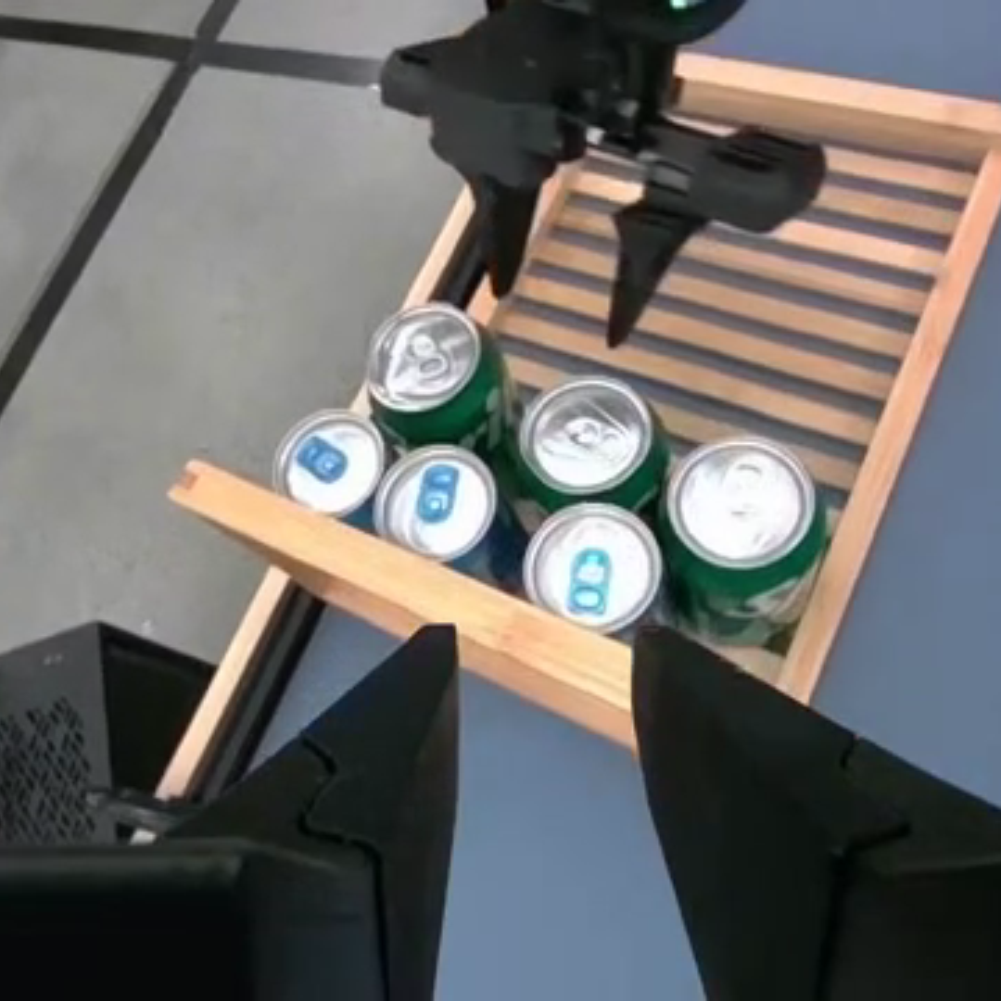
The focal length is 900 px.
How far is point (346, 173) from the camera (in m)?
1.746
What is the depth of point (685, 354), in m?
0.505
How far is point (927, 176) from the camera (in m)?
0.500
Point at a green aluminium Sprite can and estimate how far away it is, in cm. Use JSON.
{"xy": [741, 526], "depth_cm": 33.9}
